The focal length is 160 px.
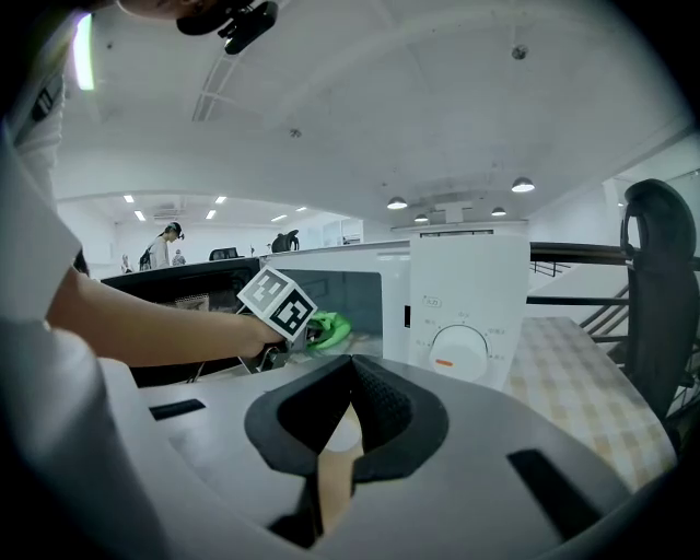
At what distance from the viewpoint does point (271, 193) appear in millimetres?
3188

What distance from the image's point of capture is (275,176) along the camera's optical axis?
302.8 cm

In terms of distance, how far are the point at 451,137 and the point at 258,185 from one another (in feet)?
14.50

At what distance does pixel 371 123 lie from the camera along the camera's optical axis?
8.740ft

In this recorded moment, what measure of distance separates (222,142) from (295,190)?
6.201 feet

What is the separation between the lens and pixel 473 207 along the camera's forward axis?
5.71 metres

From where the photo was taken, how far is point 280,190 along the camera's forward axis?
3.32 m

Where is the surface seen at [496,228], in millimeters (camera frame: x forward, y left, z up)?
(5822, -6412, 2048)

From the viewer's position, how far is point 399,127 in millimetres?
2773

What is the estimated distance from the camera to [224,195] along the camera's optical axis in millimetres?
2454

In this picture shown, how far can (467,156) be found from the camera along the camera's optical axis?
11.039 ft

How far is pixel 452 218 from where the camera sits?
18.877 ft

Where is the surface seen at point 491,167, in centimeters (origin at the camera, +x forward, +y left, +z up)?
(347.8, -412.2, 313.3)

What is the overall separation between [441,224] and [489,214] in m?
2.18

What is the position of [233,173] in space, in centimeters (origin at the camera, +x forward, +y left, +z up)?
(239.3, 219.2, 187.0)
